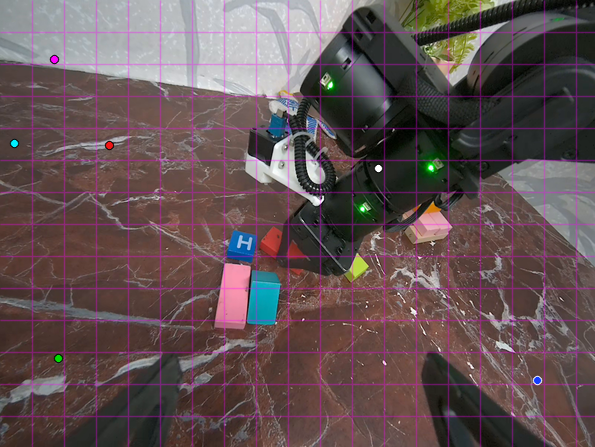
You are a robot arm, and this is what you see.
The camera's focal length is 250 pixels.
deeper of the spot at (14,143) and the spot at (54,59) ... The spot at (54,59).
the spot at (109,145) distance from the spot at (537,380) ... 64 centimetres.
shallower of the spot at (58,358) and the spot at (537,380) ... The spot at (58,358).
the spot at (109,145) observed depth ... 35 centimetres.
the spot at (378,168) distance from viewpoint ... 19 centimetres.
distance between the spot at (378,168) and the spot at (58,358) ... 29 centimetres.
